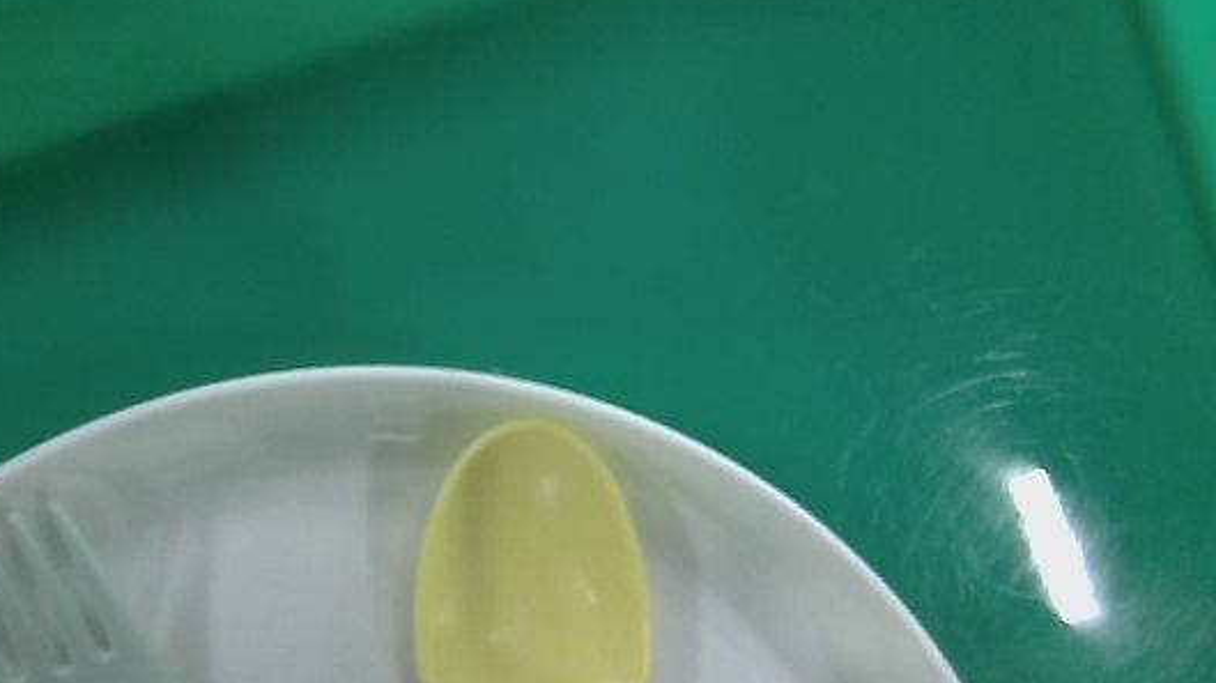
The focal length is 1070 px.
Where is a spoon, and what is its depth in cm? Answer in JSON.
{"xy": [529, 587], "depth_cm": 15.8}
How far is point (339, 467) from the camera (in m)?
0.159
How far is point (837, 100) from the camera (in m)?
0.167
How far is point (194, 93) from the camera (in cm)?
15.9
